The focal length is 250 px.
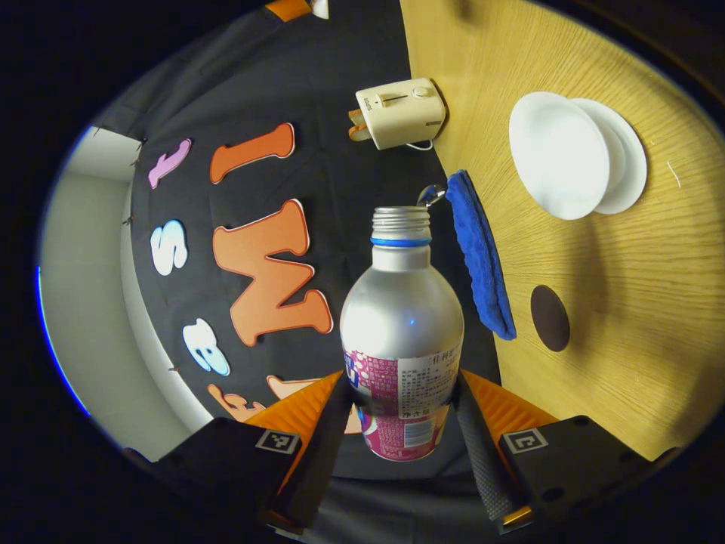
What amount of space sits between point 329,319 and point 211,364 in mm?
556

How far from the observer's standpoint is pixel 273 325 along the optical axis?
0.607 meters

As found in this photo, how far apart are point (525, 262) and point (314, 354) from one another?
0.547 metres

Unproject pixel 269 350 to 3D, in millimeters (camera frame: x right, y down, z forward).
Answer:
(-273, 252, 628)

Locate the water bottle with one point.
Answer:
(402, 333)

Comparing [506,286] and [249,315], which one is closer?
[506,286]

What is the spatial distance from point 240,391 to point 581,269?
3.174 feet

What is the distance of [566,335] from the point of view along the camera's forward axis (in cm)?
20.0

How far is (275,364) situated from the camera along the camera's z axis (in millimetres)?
626

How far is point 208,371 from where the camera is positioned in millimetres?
708

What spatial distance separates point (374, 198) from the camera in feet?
1.947

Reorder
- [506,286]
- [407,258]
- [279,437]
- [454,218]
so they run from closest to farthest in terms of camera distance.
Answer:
[279,437], [407,258], [506,286], [454,218]

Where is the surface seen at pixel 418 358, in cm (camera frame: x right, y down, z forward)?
(2.2, 4.1, 9.2)

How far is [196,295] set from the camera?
67.6cm

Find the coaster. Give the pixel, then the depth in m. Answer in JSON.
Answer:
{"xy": [549, 317], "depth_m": 0.239}

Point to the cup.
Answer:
[558,155]

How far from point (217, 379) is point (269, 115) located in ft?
3.291

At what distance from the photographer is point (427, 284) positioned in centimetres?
10.1

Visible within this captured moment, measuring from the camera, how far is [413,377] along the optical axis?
9.5cm

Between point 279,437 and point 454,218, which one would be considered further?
point 454,218
